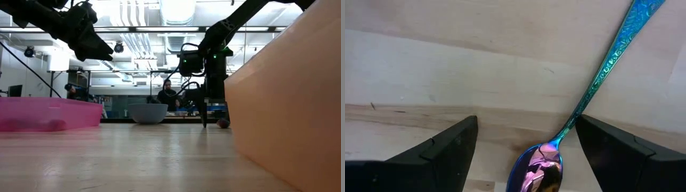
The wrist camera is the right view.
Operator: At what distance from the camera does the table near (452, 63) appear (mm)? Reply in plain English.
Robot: The depth is 110 millimetres.
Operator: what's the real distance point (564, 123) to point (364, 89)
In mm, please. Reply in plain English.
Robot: I get 135 millimetres.
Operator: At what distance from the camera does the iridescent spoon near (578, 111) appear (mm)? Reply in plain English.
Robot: Close to 117 millimetres.
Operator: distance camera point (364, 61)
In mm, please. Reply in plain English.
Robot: Approximately 108 millimetres.
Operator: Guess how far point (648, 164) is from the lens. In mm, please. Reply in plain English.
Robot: 61 millimetres.
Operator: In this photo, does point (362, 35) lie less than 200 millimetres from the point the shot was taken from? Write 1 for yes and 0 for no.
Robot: 1
